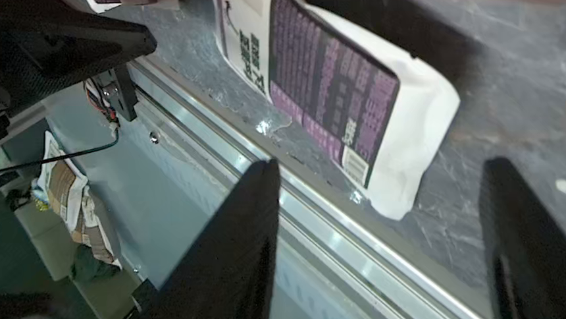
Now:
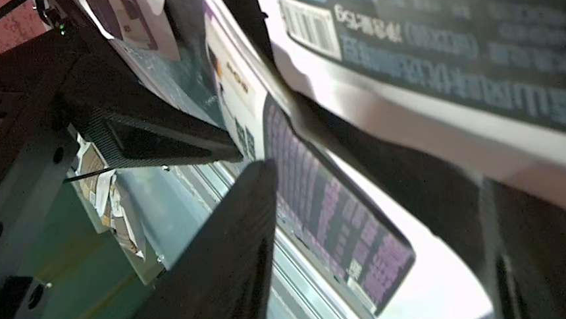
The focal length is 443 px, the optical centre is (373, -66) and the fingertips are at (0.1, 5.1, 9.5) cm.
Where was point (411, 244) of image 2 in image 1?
[396, 74]
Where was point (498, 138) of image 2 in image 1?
out of view
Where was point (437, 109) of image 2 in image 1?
out of view
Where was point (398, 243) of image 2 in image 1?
[386, 76]
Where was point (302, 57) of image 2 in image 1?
out of view
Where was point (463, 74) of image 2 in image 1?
out of view
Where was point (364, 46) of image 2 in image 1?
out of view
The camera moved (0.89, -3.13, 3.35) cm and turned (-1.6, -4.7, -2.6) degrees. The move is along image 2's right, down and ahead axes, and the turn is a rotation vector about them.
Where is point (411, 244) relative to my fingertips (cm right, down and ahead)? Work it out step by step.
In image 1: (396, 74)
Lens distortion: small
Corrected for the turn = (396, 74) rotated by (1.6, 4.7, 2.6) degrees = (426, 63)
Parallax in y = 63 - 244 = -181 px
Pixels from centre = 63 - (-66) = 129 px
Depth = (focal length * move down - pixels from centre * move ahead) / parallax = (443 * (-3.13) - 129 * 3.35) / (-181) = (-1386.59 - 432.15) / (-181) = -1818.74 / (-181) = 10.0 cm
Right of the camera: about 0.9 cm
Down from the camera: about 6.5 cm
Offset = (right, down, depth) - fingertips = (0.9, 6.5, 10.0) - (0.1, 5.1, 9.5) = (0.8, 1.4, 0.5) cm
Between the fingers? maybe
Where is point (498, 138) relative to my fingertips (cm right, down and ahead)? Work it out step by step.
In image 1: out of view, so can't triangulate
Depth: about 8.2 cm
Right of the camera: about 2.3 cm
Down from the camera: about 3.5 cm
Offset = (right, down, depth) - fingertips = (2.3, 3.5, 8.2) - (0.1, 5.1, 9.5) = (2.2, -1.6, -1.3) cm
Between the fingers? no
